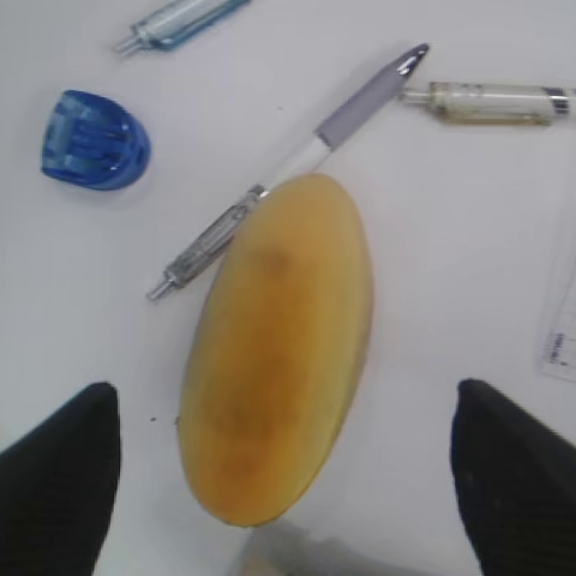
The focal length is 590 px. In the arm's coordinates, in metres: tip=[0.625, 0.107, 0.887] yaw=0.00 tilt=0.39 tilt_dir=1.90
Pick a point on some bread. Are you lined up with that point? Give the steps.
Bread: at (274, 348)
Going straight down, the gripper lands at: (308, 370)
Offset right in the picture ≈ -0.011 m
Offset up in the picture ≈ 0.006 m
Picture right, in the arm's axes = (cos(yaw), sin(yaw)) = (cos(0.00), sin(0.00)) = (1.000, 0.000)
Picture up, in the arm's axes = (-sin(yaw), cos(yaw)) = (0.000, 1.000)
Move = offset right × picture right + offset up × picture up = -0.011 × (1.000, 0.000) + 0.006 × (0.000, 1.000) = (-0.011, 0.006) m
New position = tip + move = (0.625, 0.107) + (-0.011, 0.006) = (0.614, 0.113) m
Distance to move = √((-0.011)² + 0.006²) = 0.013 m
Lined up (within 0.02 m)? 0.013 < 0.02, so yes
